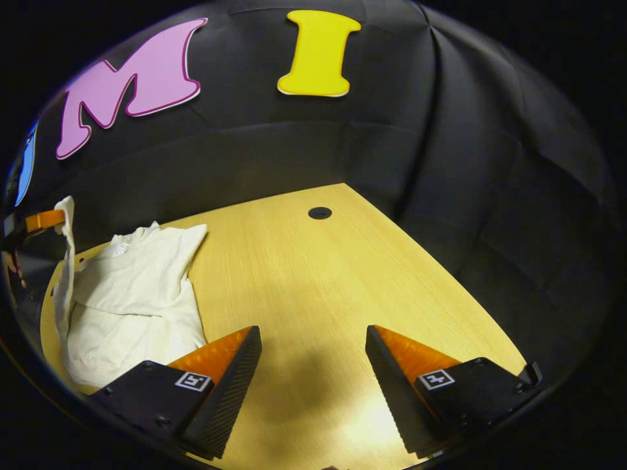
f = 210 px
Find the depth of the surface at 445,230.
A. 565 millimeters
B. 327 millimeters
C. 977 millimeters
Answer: A. 565 millimeters
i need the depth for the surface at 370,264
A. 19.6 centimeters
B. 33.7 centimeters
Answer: B. 33.7 centimeters
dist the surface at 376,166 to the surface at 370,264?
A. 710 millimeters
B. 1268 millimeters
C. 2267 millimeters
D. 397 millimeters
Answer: D. 397 millimeters
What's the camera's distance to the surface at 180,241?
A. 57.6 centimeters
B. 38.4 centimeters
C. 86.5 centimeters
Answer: B. 38.4 centimeters
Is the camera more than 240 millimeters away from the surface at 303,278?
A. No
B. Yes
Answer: B. Yes
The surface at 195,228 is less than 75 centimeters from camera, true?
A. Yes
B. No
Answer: A. Yes
